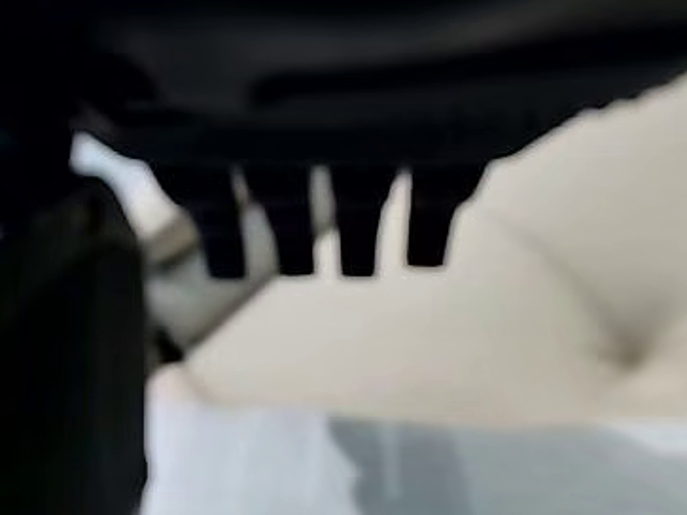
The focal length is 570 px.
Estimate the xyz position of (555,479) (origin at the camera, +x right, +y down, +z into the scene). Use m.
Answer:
(0.092, 0.097, 0.243)

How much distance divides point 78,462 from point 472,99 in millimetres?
73

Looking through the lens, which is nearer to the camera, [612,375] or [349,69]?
[349,69]

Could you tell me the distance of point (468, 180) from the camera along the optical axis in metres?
0.105

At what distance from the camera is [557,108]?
0.069 meters

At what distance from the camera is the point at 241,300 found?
352 millimetres

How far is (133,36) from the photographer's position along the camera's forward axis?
0.053 meters

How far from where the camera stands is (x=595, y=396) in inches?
10.80

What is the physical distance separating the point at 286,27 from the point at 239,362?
0.284 meters

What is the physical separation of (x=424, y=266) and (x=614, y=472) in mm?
171

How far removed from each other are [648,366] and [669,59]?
0.837 feet

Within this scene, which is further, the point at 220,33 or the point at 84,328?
the point at 84,328

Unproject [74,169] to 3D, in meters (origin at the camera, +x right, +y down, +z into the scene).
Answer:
(-0.033, -0.011, 0.073)

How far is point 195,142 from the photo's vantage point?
7.2 cm

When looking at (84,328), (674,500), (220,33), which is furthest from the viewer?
(674,500)

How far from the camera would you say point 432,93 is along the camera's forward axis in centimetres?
6.4

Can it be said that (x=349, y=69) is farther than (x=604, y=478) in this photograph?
No

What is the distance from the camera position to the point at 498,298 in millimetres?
300

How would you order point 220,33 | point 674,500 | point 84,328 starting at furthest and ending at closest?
1. point 674,500
2. point 84,328
3. point 220,33

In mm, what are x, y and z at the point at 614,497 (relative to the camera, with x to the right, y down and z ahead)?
(114, 101, 235)

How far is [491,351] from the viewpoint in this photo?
11.39 inches
